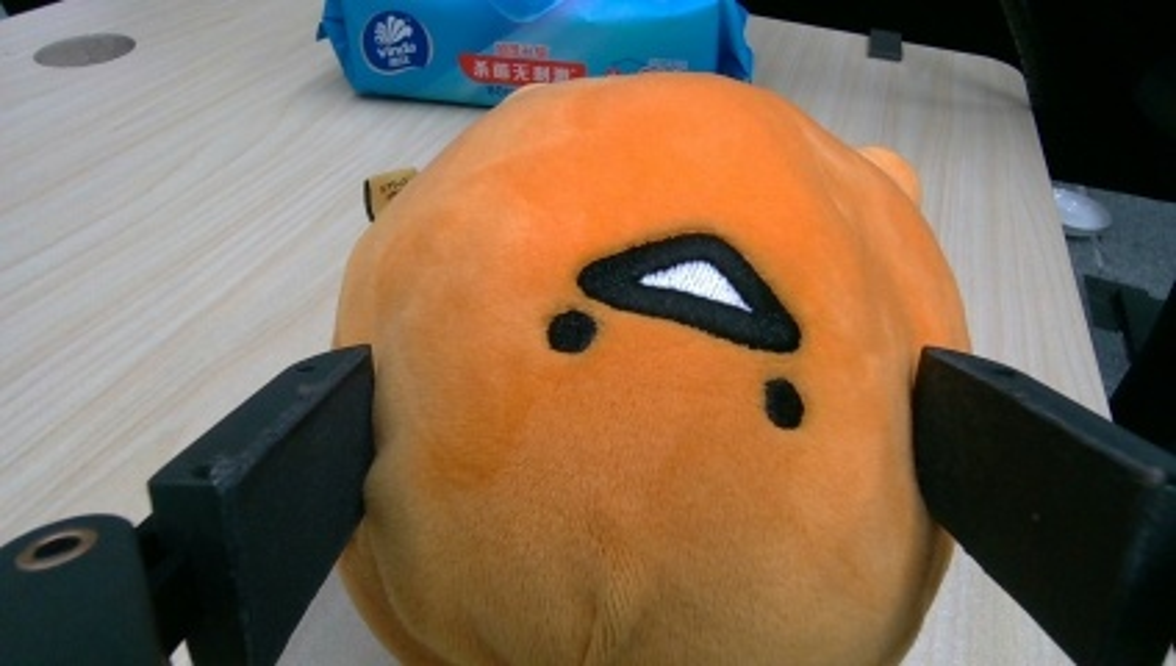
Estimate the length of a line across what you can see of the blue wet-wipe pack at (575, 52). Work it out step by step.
Real size: about 20.3 cm
Edges: (336, 52), (750, 52)
Apparent size = 750 - 336 = 414 px
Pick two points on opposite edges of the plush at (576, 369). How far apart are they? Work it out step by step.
Real size: about 7.7 cm
Edges: (375, 369), (913, 369)
Apparent size = 913 - 375 = 538 px
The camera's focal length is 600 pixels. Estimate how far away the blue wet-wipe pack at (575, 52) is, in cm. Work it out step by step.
Depth = focal length * real size / apparent size = 600 * 20.3 / 414 = 29.4 cm
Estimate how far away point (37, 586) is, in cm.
5.0
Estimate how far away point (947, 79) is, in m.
0.366
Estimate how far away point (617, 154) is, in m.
0.081
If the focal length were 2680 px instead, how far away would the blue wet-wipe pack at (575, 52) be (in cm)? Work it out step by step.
Depth = focal length * real size / apparent size = 2680 * 20.3 / 414 = 131.4 cm
